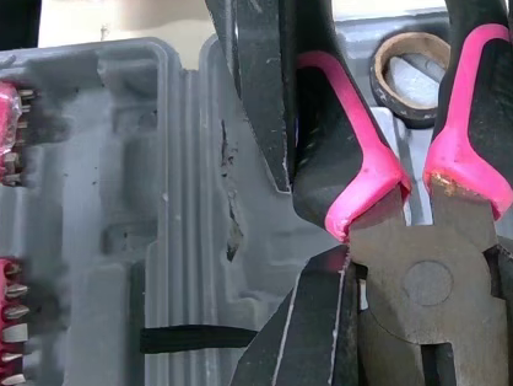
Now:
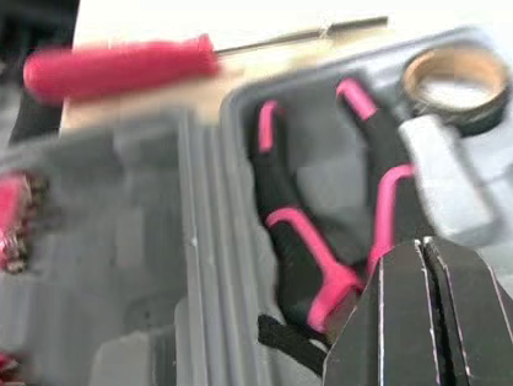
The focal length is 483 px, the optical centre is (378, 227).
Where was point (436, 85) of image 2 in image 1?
[401, 70]
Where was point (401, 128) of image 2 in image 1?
hidden
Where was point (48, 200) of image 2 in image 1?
[36, 110]
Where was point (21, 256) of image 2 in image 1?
[16, 169]
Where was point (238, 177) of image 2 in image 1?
[208, 137]
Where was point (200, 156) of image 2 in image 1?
[177, 106]
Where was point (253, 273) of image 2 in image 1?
[211, 235]
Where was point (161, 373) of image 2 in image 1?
[133, 299]
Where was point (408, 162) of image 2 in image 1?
[355, 158]
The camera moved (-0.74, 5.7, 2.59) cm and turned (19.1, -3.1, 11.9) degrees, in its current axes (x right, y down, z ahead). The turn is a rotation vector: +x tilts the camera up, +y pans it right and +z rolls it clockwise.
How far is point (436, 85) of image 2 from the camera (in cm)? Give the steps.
Match in image 1: (401, 70)
Lens distortion: small
With the camera's turn undone = (401, 70) rotated by (-19.1, 3.1, -11.9) degrees = (410, 231)
Disparity in y = 231 - 85 = 146 px
Pixels from centre = 231 - 227 = 4 px
Depth = (focal length * move down - pixels from centre * move ahead) / disparity = (483 * 5.7 - 4 * 2.59) / 146 = (2753.1 - 10.36) / 146 = 2742.74 / 146 = 18.8 cm
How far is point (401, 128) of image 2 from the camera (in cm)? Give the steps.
Match in image 1: hidden, so can't triangulate
Estimated depth ~ 17.0 cm
